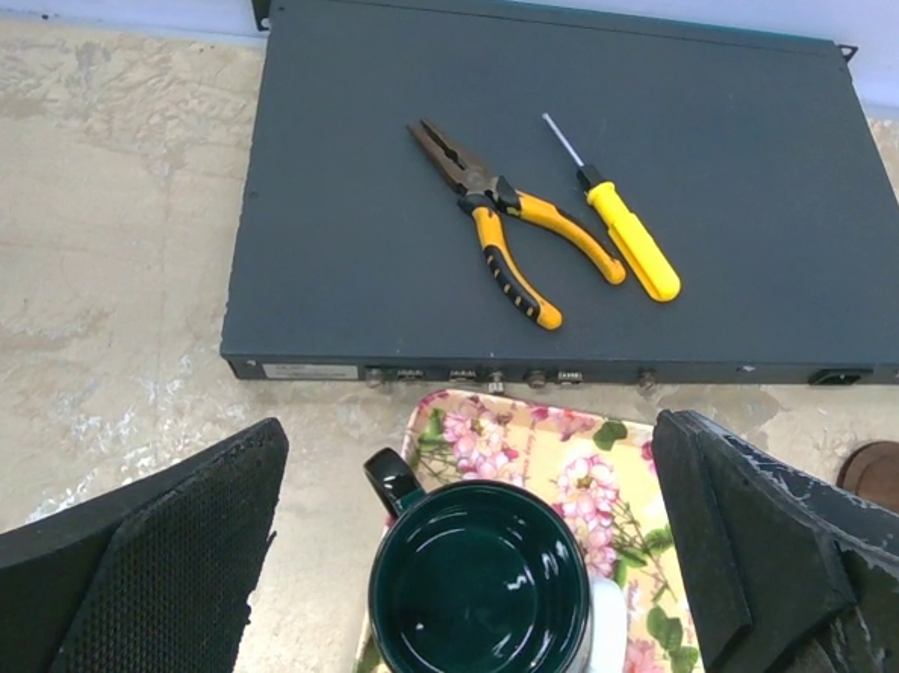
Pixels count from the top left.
fingertip-to-yellow screwdriver distance:
26.2 centimetres
the ringed reddish-brown coaster near (x=890, y=472) left or right of hand:
right
camera range to the ringed reddish-brown coaster near (x=890, y=472):
40.8 centimetres
